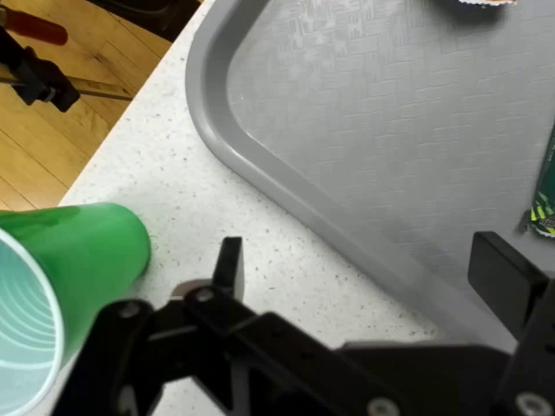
How much distance separates the camera from the spot at column 4, row 391? No need to be exact.
8 inches

Please report the distance between the lens and the spot at column 409, row 78. No need to be exact.
9 inches

Which of these is closer to the viewer: the spot at column 37, row 397 or the spot at column 546, row 372?
the spot at column 546, row 372

What is the depth separation between the spot at column 365, row 115 and the spot at column 125, row 294, the farther of the two? No need to be exact.
2 inches

